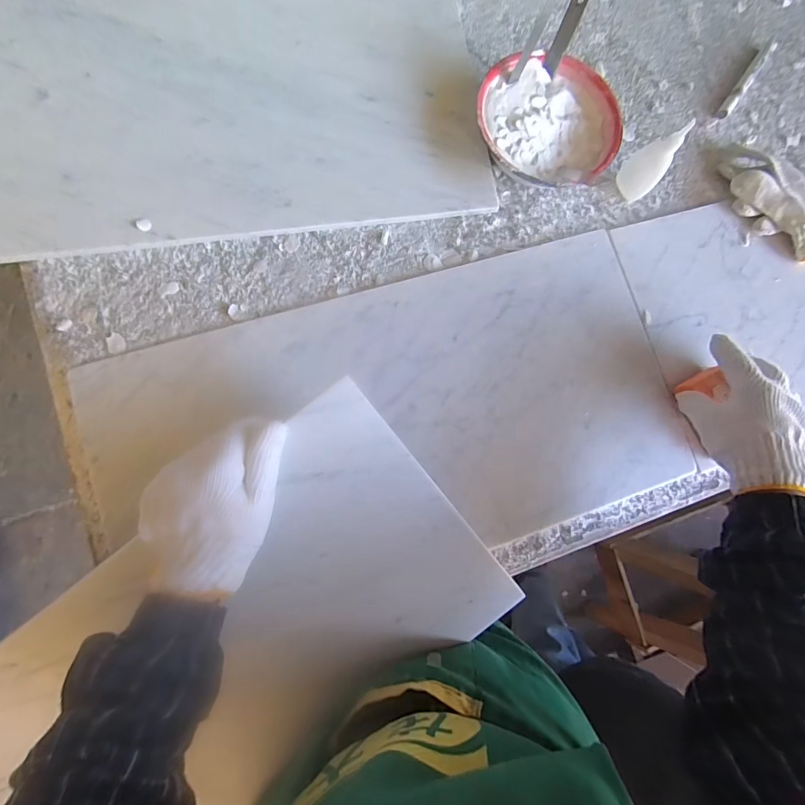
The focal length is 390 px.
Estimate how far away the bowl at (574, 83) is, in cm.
44.9
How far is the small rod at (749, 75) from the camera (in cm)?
51.7
